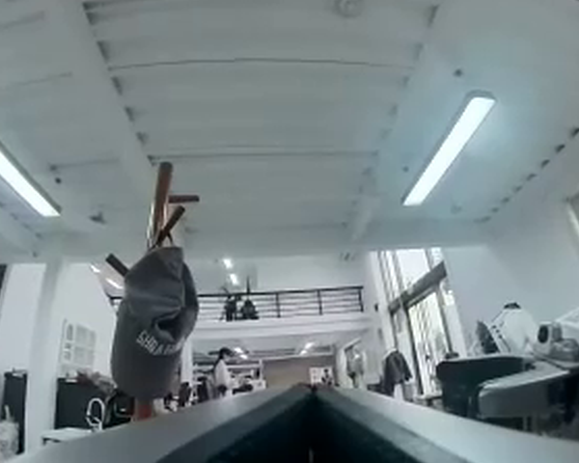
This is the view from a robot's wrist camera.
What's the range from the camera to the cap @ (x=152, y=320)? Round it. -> 46 cm
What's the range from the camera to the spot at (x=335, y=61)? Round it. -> 170 cm
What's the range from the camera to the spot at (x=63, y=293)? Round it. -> 314 cm
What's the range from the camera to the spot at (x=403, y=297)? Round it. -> 516 cm
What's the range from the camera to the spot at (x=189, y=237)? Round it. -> 341 cm
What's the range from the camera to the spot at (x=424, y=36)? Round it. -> 154 cm
